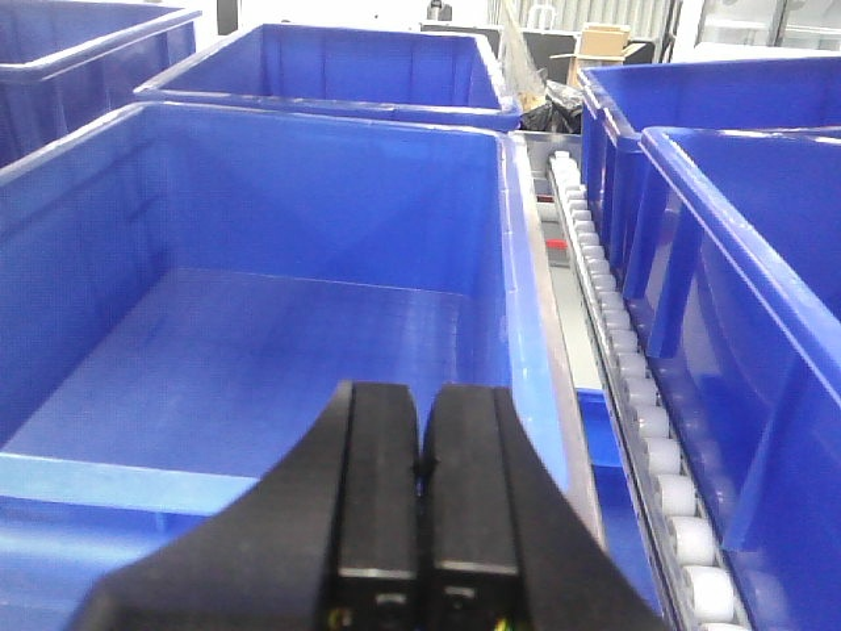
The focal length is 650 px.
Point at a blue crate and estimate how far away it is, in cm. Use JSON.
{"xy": [415, 78], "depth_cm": 101.4}
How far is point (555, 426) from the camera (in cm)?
22.8
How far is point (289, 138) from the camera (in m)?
0.562
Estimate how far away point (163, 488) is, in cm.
19.3
